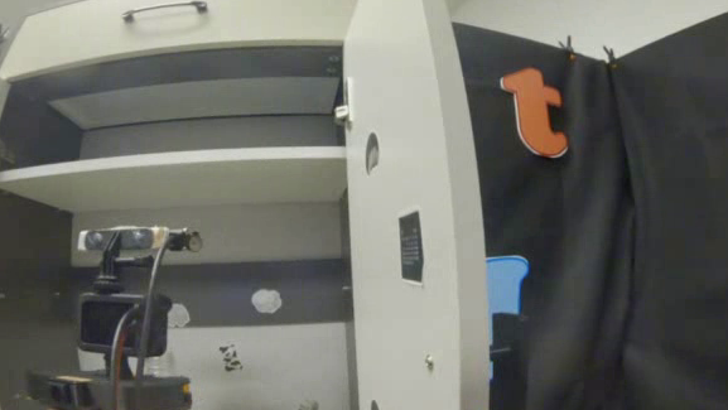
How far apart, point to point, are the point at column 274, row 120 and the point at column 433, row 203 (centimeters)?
60.1
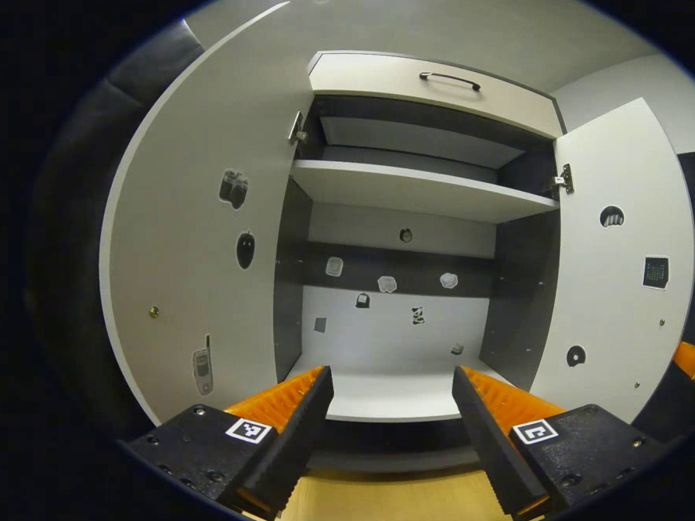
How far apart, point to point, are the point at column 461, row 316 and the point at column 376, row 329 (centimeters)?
22.5
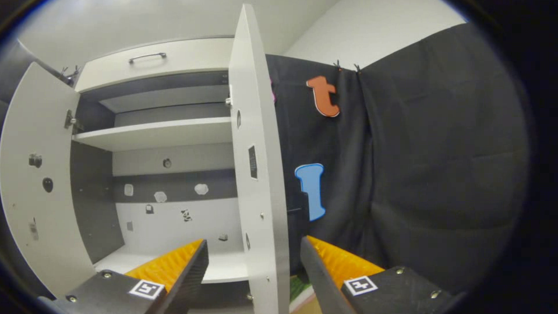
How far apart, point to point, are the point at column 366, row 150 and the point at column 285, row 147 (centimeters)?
50.4
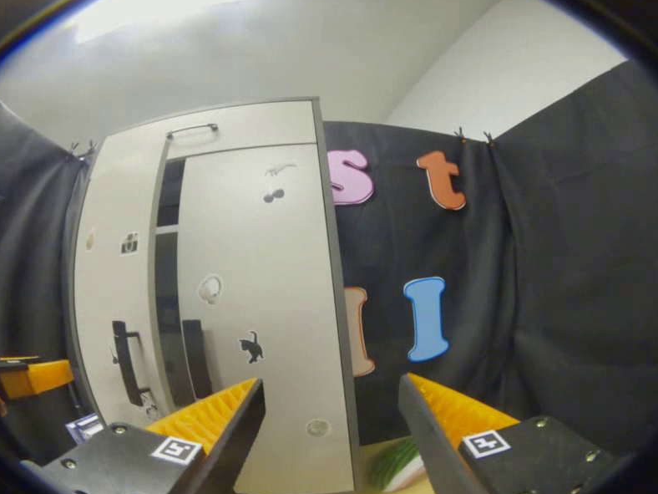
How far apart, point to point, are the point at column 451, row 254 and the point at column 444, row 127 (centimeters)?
112.7
